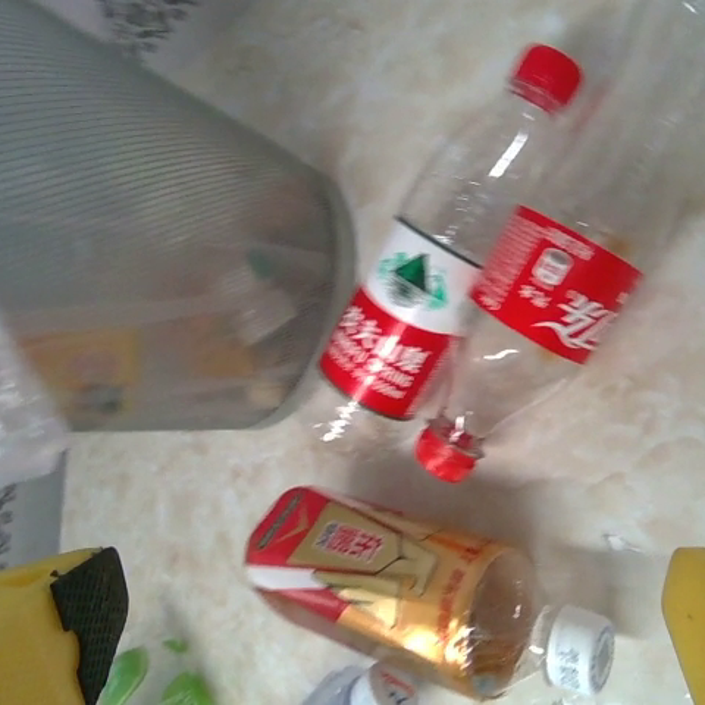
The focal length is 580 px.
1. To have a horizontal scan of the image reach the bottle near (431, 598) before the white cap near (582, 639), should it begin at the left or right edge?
left
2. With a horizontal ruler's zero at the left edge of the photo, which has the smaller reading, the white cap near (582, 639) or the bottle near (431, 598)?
the bottle
